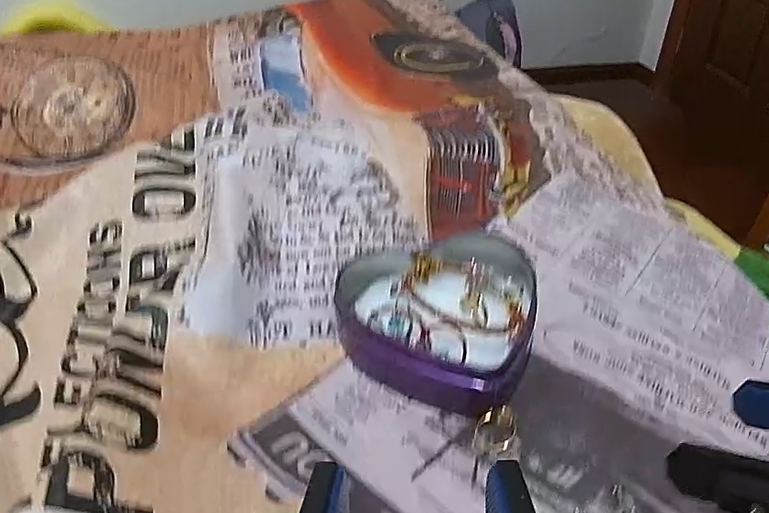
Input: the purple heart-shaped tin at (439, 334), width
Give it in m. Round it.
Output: 0.09 m
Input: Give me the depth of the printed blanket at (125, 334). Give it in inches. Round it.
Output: 9 in
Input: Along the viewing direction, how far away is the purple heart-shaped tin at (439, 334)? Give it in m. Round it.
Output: 0.26 m
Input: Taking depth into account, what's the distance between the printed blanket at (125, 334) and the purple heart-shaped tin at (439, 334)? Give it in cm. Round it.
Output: 15 cm
